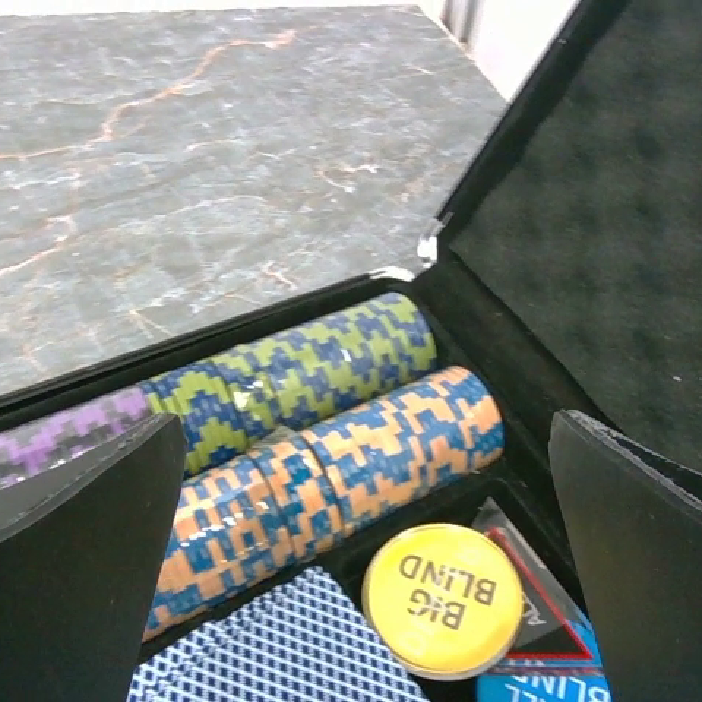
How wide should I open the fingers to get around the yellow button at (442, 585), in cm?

Close to 4.8cm.

